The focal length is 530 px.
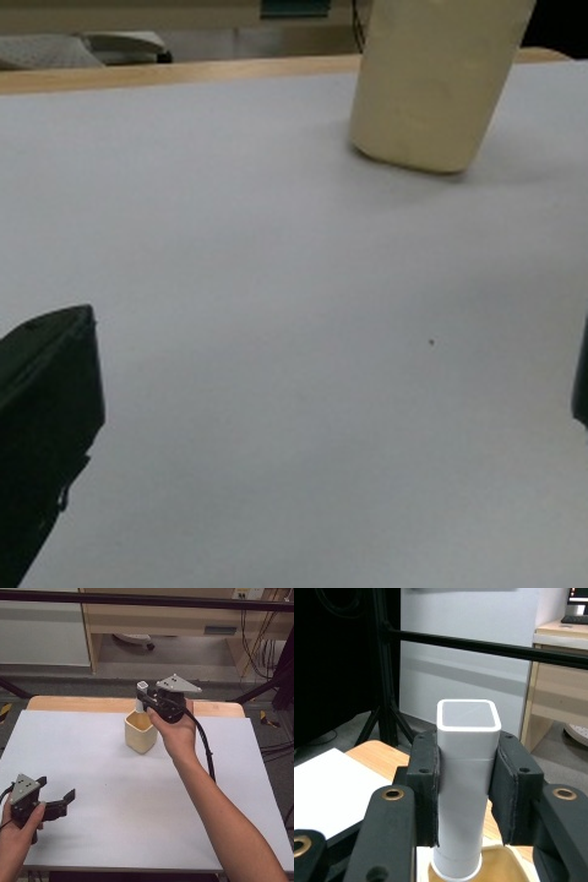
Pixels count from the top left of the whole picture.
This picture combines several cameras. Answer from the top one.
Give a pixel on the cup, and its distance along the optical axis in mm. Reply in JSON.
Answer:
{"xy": [434, 75], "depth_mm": 292}

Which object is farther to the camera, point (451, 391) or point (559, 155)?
point (559, 155)

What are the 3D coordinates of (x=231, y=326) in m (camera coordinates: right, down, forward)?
(-0.026, 0.014, 0.221)

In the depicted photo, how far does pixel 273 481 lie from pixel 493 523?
0.07 meters

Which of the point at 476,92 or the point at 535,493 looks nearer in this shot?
the point at 535,493

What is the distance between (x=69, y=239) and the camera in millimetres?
248

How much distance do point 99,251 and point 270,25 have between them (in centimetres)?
141.5

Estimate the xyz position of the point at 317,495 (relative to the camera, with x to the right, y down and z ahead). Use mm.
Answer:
(7, 65, 171)

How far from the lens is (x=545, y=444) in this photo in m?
0.20

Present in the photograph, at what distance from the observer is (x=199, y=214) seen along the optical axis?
0.28 m

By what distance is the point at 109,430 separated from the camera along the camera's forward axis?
0.585ft

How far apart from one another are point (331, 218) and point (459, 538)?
17.2cm

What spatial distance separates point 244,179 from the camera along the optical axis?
307 millimetres

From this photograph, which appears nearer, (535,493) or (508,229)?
(535,493)

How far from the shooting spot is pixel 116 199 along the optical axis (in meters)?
0.28

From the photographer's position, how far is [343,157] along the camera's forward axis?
0.34 m

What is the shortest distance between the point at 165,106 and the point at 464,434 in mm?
290

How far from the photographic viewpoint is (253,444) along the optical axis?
0.596 feet
